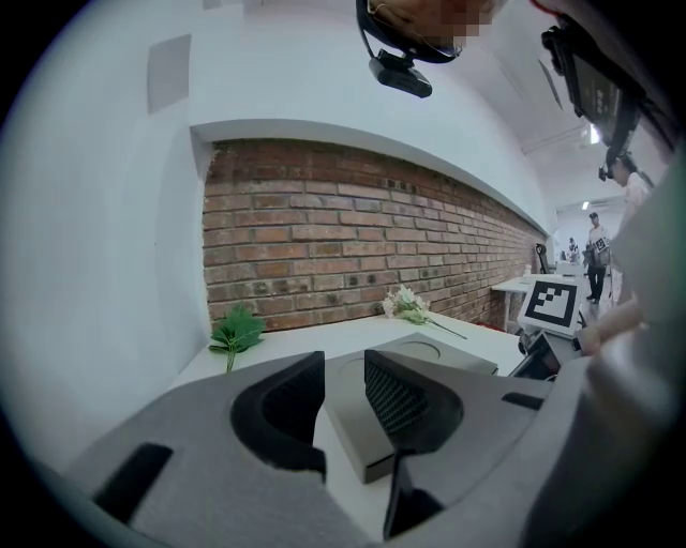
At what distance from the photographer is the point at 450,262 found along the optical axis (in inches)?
30.49

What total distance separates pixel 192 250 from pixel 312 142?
57.5 cm

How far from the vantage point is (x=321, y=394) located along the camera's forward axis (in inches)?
3.52

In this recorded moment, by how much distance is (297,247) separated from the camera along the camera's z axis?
20.66 inches

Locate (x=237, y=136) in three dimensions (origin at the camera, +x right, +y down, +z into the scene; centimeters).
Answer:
(-34.9, -45.1, 38.2)

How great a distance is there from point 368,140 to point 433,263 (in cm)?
61.3

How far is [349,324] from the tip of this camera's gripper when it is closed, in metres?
0.453

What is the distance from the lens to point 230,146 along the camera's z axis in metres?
0.430

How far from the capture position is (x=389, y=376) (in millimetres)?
72

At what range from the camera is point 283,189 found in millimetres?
505

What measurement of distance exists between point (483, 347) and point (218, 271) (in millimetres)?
771

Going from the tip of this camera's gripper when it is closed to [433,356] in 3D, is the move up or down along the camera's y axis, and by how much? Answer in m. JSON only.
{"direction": "down", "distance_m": 0.091}

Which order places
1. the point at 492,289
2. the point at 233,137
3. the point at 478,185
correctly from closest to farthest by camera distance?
the point at 233,137, the point at 478,185, the point at 492,289

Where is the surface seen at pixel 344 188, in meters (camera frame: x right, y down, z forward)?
(0.008, -0.320, 0.579)

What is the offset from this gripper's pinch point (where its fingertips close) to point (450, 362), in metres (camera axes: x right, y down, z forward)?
(0.164, 0.091, 0.099)

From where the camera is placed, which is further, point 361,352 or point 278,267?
point 278,267

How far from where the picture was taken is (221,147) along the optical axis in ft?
1.371

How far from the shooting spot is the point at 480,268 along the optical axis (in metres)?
0.892

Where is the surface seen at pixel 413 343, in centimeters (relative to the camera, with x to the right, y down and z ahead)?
(14.0, 14.2, 29.0)

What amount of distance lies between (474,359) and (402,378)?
248 mm

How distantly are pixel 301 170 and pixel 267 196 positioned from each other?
0.159 meters

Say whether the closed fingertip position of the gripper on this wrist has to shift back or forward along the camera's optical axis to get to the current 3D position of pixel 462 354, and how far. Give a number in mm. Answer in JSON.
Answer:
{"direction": "forward", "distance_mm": 108}

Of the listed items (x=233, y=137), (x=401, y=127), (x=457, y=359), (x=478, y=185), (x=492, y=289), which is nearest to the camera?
(x=457, y=359)

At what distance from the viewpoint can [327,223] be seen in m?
0.559

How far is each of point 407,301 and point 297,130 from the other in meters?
0.690

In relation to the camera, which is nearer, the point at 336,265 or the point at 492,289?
the point at 336,265
